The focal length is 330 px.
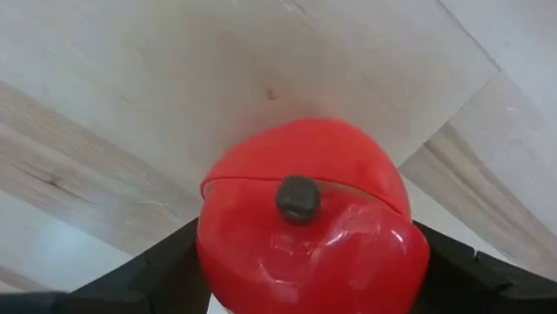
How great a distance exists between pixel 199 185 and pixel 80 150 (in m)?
0.041

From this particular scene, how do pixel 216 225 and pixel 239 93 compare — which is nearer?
pixel 216 225

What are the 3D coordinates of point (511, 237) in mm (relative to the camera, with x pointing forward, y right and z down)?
(134, 94, 33)

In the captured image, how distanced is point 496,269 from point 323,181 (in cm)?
3.9

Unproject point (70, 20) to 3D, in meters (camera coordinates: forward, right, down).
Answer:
(0.090, -0.059, -0.038)

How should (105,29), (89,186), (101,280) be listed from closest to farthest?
(101,280), (105,29), (89,186)

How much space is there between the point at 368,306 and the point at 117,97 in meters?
0.091

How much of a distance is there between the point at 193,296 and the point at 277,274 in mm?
25

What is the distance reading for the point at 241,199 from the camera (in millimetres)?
73

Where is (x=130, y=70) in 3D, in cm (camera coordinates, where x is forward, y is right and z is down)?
(9.7, -4.5, -2.6)

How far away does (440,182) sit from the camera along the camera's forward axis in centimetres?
12.1

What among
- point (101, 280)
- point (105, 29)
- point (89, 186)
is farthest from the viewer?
point (89, 186)

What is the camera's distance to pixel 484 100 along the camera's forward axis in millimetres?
108

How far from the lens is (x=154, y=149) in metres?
0.109

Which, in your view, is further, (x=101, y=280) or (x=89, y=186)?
(x=89, y=186)

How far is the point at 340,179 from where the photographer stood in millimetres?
74

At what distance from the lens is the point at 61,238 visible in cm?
12.2

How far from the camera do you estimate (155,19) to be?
3.61 inches

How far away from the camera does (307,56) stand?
0.099 m

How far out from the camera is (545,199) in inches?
4.97

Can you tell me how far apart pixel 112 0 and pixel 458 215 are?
0.452ft

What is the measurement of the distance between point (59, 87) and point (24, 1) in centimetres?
2.4

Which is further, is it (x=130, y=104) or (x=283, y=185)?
(x=130, y=104)
